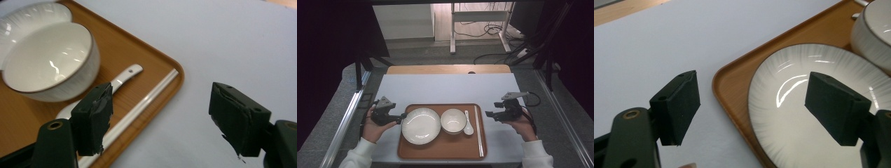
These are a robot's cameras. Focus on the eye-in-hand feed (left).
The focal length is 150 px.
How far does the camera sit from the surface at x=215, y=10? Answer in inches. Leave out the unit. 11.5
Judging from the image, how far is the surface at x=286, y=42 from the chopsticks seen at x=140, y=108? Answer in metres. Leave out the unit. 0.244
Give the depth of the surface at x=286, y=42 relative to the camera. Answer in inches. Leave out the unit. 9.1
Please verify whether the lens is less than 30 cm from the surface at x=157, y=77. Yes
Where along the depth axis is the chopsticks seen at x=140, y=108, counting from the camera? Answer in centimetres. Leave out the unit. 20.3
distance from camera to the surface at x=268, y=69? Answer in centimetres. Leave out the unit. 21.3
